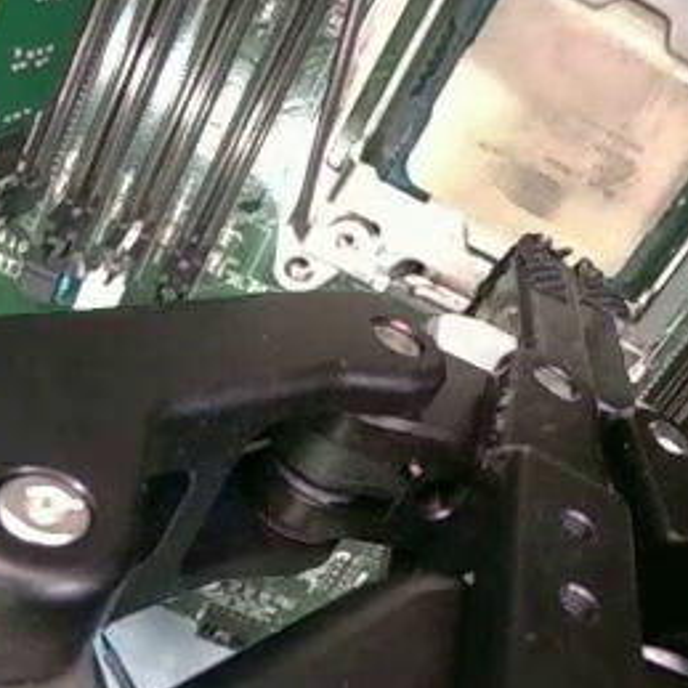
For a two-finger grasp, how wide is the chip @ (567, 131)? Around 4 centimetres.
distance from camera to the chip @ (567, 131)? Around 17 centimetres.
